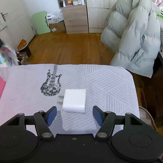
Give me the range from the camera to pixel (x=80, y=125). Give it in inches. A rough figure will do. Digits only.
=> 6
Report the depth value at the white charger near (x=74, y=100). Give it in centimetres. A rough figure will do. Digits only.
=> 16
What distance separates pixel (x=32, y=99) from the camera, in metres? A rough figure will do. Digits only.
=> 0.19
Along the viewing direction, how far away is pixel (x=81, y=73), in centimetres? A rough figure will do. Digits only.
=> 22
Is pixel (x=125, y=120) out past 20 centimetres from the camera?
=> nope
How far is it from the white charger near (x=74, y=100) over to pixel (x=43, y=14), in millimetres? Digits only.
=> 2257
